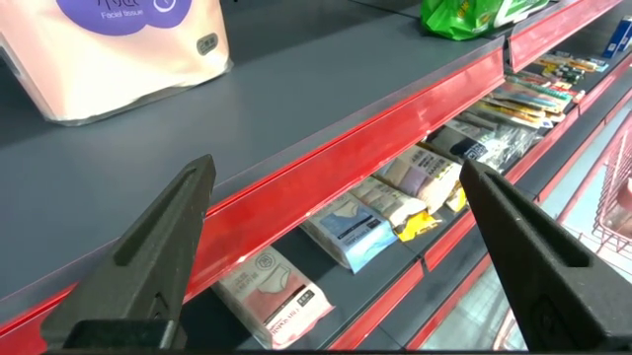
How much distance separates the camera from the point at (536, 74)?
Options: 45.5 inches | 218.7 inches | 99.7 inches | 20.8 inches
45.5 inches
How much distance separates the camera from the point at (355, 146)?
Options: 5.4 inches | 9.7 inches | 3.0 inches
9.7 inches
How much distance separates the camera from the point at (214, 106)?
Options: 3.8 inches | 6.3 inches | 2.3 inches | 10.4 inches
10.4 inches
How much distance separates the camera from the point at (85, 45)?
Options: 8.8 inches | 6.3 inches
8.8 inches
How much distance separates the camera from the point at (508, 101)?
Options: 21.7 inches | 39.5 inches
39.5 inches
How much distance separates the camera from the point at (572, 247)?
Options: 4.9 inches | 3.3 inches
3.3 inches
